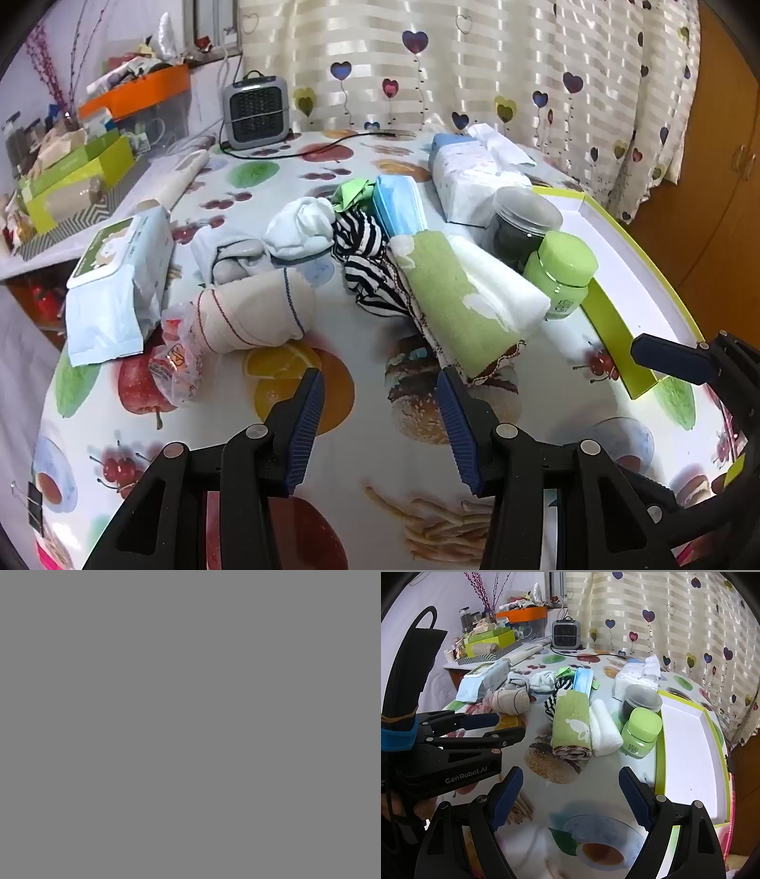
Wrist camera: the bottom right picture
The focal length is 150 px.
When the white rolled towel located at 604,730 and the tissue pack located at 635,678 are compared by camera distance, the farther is the tissue pack.
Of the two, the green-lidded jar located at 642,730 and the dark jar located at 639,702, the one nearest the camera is the green-lidded jar.
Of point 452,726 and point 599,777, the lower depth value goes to point 452,726.
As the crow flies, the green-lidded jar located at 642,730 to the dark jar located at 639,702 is 6.1 centimetres.
